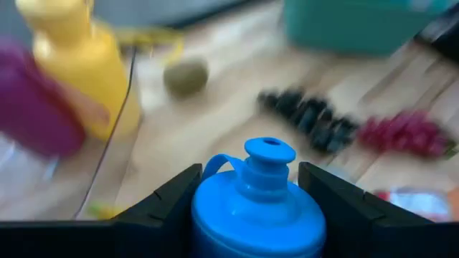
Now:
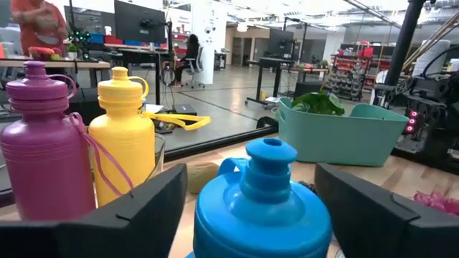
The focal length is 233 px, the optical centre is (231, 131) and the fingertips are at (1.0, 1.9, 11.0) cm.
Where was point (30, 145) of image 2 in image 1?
out of view
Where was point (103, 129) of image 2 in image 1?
[56, 62]
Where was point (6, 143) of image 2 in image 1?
out of view
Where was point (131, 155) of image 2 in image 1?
[99, 86]
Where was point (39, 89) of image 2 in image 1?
out of view
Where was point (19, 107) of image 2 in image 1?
out of view
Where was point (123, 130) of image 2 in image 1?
[80, 63]
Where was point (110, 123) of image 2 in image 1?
[56, 51]
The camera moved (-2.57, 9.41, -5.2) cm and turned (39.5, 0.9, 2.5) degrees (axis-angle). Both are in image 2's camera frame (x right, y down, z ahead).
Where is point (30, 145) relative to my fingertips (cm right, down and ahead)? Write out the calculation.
In image 1: out of view, so can't triangulate
Depth by eye ≈ 21.6 cm
Right of the camera ≈ -18.9 cm
Down from the camera ≈ 1.3 cm
From the fingertips = (right, down, depth) − fingertips = (-18.9, 1.3, 21.6) − (1.0, 1.9, 11.0) = (-19.9, -0.6, 10.6) cm
Would the fingertips close on that exact spot? no
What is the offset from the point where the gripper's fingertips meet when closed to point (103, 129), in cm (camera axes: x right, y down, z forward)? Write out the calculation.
In image 1: (56, 62)
Lens distortion: small
Corrected for the turn = (56, 62) rotated by (-39.5, -0.9, -2.5) degrees = (41, 239)
Parallax in y = 239 − 129 = 110 px
Pixels from centre = 239 − 131 = 108 px
Depth = (focal length × move down − pixels from centre × move ahead) / parallax = (233 × 9.41 − 108 × (-5.2)) / 110 = (2192.53 − (-561.6)) / 110 = 2754.13 / 110 = 25.0 cm
Right of the camera = (x − centre x) × depth / focal length = (103 − 231) × 25.0 / 233 = -13.7 cm
Down from the camera = (y − centre y) × depth / focal length = (129 − 131) × 25.0 / 233 = -0.2 cm
From the fingertips = (right, down, depth) − fingertips = (-13.7, -0.2, 25.0) − (1.0, 1.9, 11.0) = (-14.7, -2.1, 14.0) cm
Would the fingertips close on that exact spot? no
